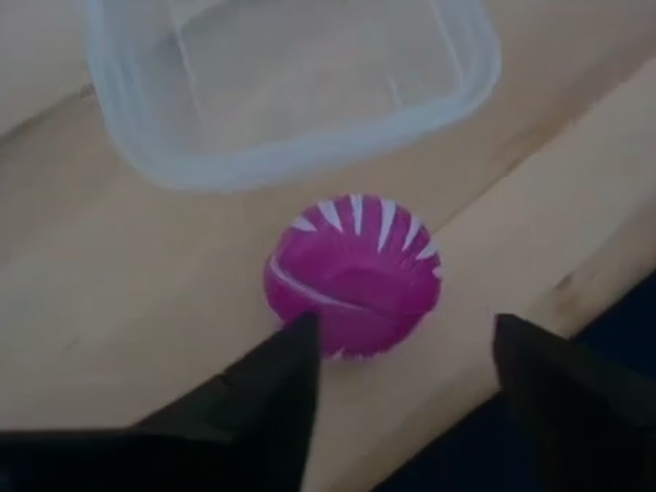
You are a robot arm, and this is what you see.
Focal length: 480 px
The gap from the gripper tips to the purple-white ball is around 4 cm.
